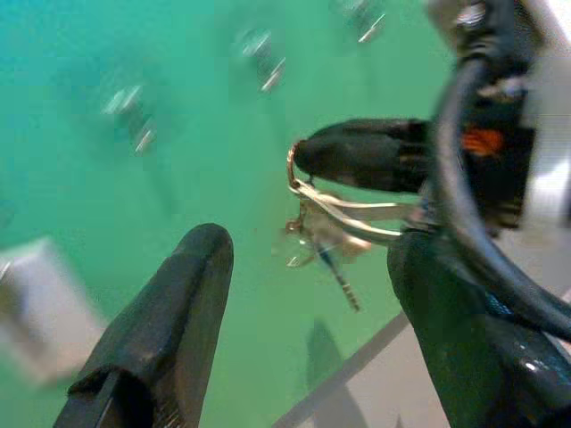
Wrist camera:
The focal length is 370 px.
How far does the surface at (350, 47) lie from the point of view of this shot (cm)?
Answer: Around 25.6cm
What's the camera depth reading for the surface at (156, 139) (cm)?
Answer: Around 20.1cm
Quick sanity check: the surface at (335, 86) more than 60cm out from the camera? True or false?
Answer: False
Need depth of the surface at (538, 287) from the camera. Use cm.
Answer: Around 6.6cm
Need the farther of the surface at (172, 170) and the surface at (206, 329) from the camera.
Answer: The surface at (172, 170)
